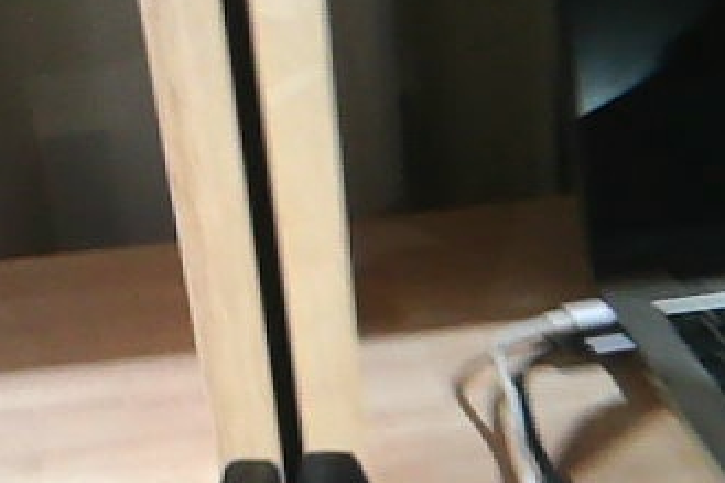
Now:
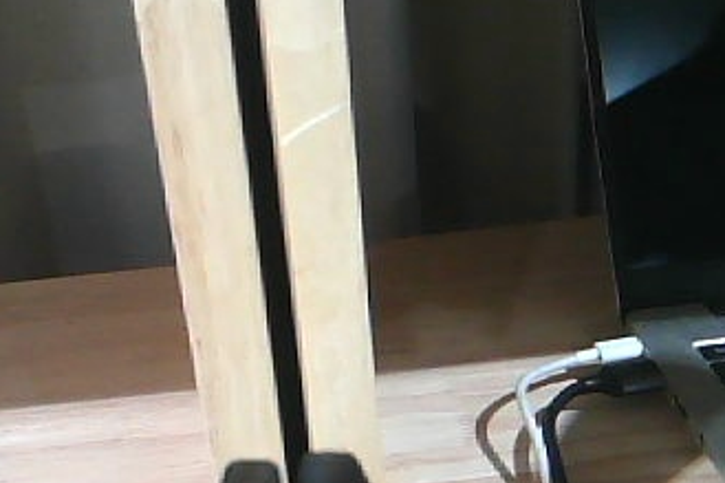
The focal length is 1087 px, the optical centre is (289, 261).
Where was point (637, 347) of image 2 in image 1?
[606, 311]
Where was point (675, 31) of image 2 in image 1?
[645, 16]
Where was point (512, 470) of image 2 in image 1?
[489, 426]
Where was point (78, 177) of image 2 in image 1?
[79, 160]
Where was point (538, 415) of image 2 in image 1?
[513, 375]
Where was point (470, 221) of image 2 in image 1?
[456, 203]
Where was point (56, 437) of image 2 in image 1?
[60, 399]
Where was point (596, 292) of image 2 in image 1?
[569, 260]
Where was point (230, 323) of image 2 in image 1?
[222, 267]
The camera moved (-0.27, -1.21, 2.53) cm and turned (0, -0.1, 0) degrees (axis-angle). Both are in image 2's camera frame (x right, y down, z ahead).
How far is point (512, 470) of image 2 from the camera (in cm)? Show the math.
In image 1: (489, 426)
Lens distortion: small
Corrected for the turn = (489, 426) rotated by (0, 0.1, 0) degrees = (491, 426)
Parallax in y = 426 − 470 = -44 px
Pixels from centre = 426 − 261 = 165 px
Depth = (focal length × move down − pixels from centre × move ahead) / parallax = (1087 × (-1.21) − 165 × 2.53) / (-44) = (-1315.27 − 417.45) / (-44) = -1732.72 / (-44) = 39.4 cm
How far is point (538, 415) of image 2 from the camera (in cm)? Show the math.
In image 1: (513, 375)
Lens distortion: small
Corrected for the turn = (513, 375) rotated by (0, 0.1, 0) degrees = (515, 375)
Parallax in y = 375 − 415 = -40 px
Pixels from centre = 375 − 261 = 114 px
Depth = (focal length × move down − pixels from centre × move ahead) / parallax = (1087 × (-1.21) − 114 × 2.53) / (-40) = (-1315.27 − 288.42) / (-40) = -1603.69 / (-40) = 40.1 cm
